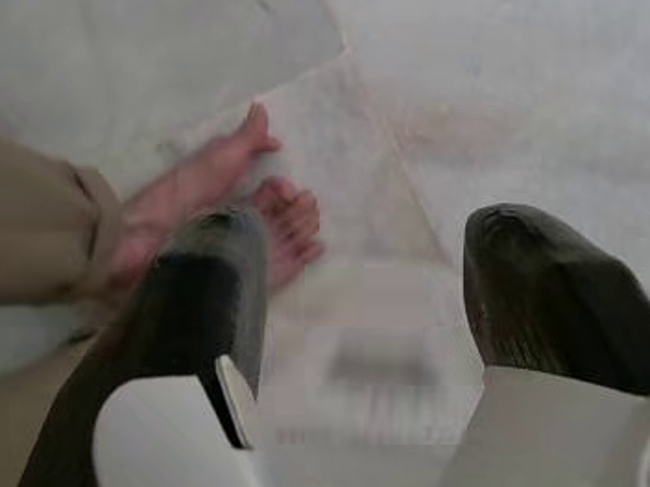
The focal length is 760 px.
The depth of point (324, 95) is 0.69 meters.
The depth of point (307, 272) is 0.70 meters.
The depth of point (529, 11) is 0.65 meters.
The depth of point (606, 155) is 0.64 meters.
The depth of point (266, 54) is 0.70 meters.
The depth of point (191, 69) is 0.72 meters.
